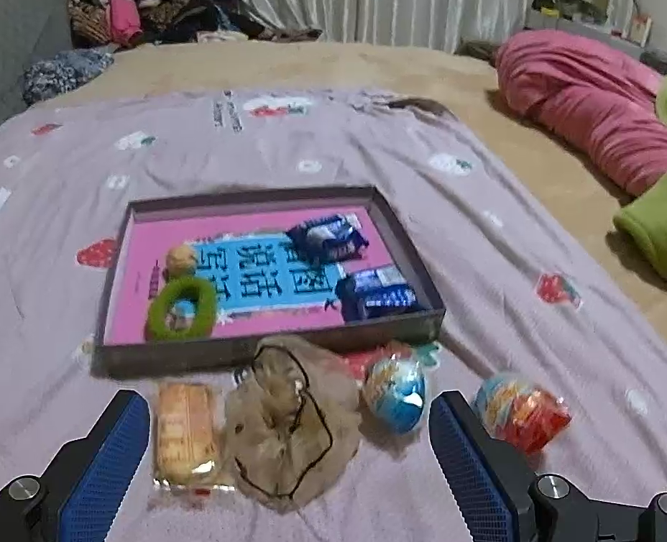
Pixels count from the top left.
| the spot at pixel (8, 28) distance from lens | 34.4 in |
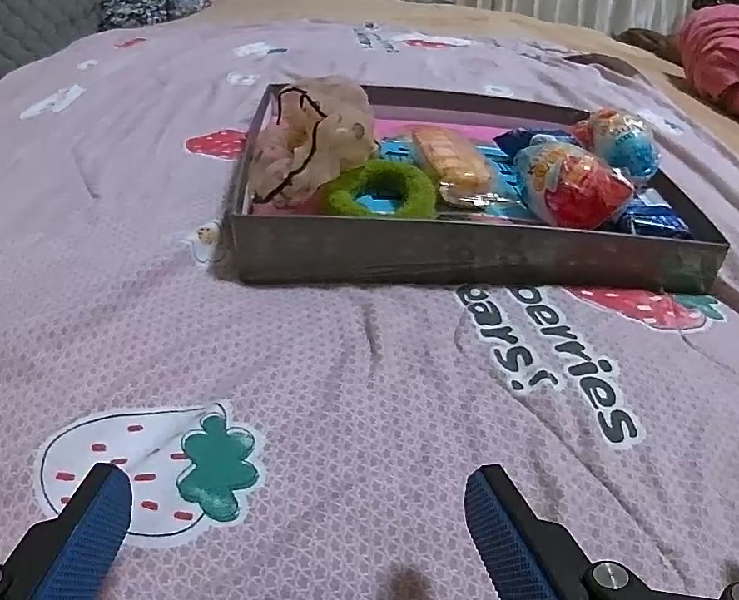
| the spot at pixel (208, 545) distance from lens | 5.2 in |
